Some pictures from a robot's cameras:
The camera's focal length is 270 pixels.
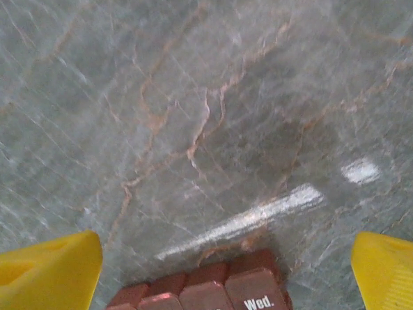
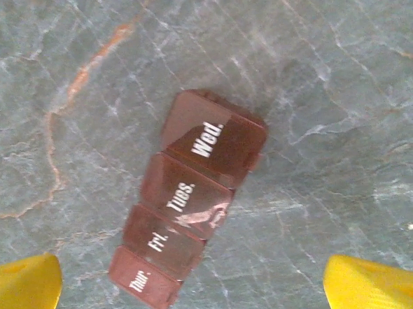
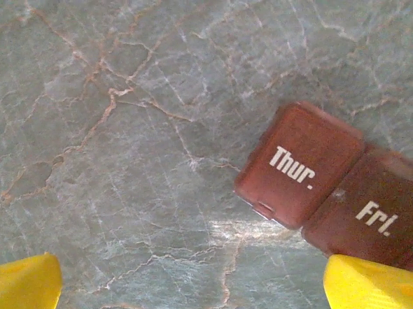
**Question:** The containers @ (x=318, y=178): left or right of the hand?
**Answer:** Right

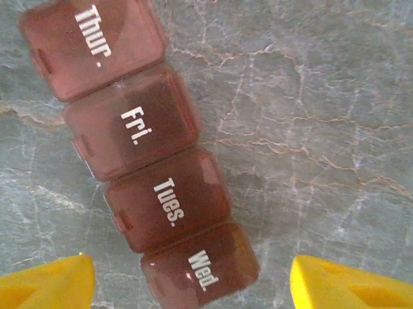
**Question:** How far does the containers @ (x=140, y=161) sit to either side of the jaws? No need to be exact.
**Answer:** Left: 2 centimetres

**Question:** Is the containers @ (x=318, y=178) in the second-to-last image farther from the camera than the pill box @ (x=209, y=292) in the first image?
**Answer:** Nope

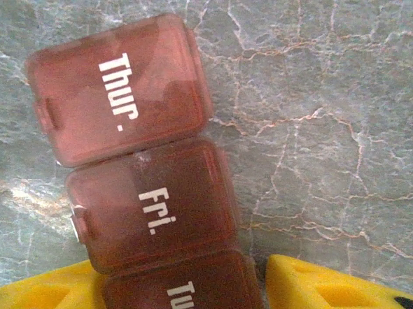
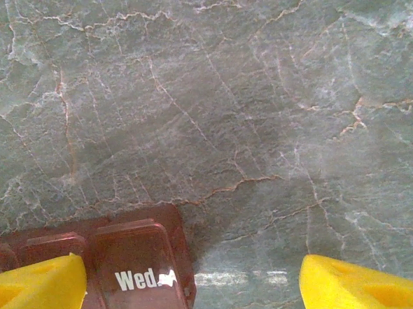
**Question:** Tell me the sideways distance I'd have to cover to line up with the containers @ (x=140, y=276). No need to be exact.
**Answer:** Left: 2 centimetres

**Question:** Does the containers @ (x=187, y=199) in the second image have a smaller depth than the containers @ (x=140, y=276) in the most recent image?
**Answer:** Nope

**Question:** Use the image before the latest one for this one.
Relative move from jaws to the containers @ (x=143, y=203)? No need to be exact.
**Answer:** Left: 1 centimetre; up: 3 centimetres; back: 1 centimetre

